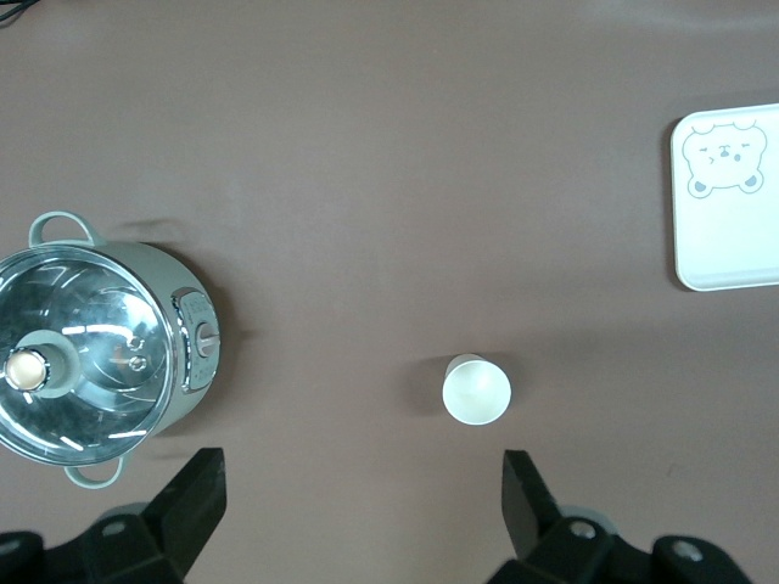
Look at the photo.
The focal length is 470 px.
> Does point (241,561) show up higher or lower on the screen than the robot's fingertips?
lower
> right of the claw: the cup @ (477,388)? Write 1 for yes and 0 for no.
1
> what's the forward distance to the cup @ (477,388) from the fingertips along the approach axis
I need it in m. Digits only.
0.371
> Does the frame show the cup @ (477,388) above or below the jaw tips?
above
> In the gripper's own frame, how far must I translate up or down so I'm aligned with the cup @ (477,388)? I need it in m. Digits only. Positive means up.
-0.075
